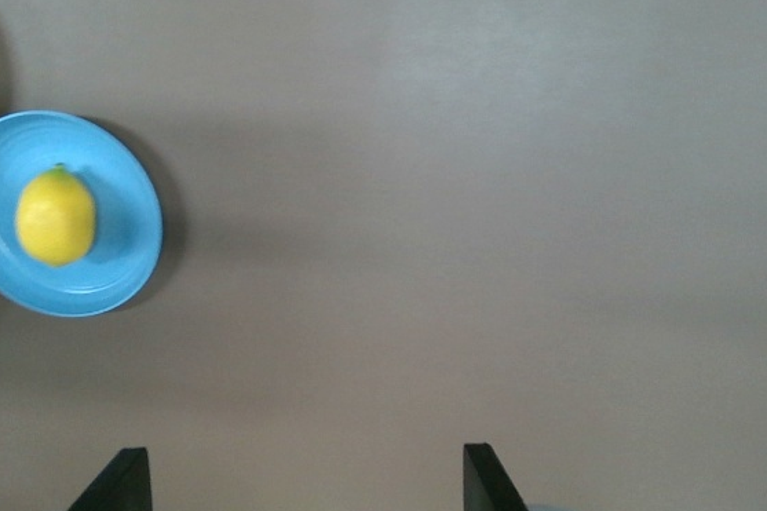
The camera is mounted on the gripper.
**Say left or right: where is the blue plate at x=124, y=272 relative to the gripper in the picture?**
Left.

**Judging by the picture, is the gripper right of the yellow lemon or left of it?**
Right.

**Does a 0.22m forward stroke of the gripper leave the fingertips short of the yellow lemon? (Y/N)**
Y.

